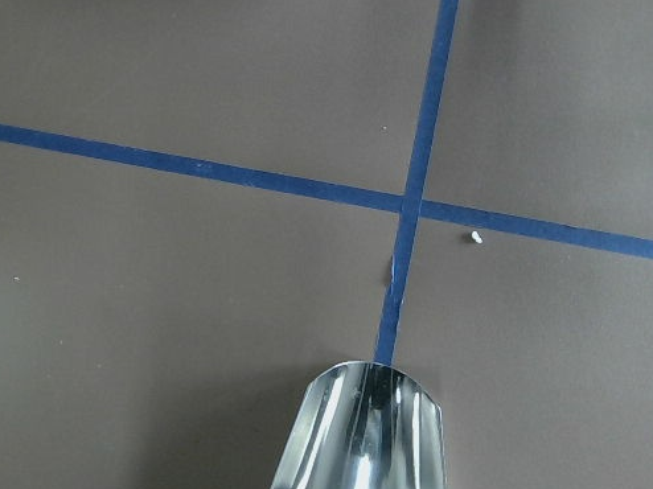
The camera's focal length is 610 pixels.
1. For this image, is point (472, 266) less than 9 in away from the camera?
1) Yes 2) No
2
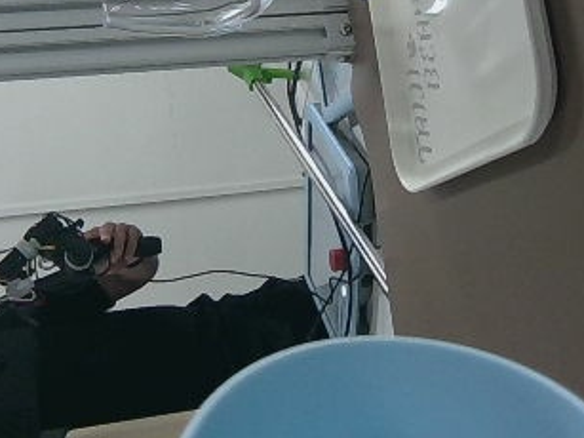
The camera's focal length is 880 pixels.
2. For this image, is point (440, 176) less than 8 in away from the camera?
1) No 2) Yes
1
